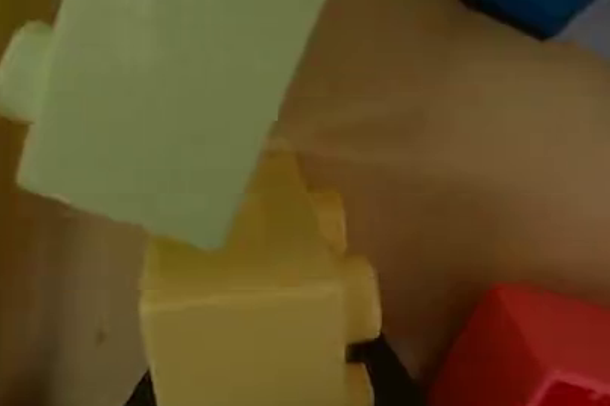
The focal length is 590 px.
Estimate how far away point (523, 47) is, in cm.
8.0
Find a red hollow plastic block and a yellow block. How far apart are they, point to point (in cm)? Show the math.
Red hollow plastic block: pixel (571, 400), depth ~ 7.9 cm
Yellow block: pixel (251, 322), depth ~ 5.5 cm
Offset in the image plane ~ 4.6 cm
Depth offset = 7.9 - 5.5 = 2.4 cm
Straight-line distance = sqrt(offset in the image plane**2 + depth offset**2) = sqrt(4.6**2 + 2.4**2) = 5.2 cm
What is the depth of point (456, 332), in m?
0.098
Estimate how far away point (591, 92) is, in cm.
8.3
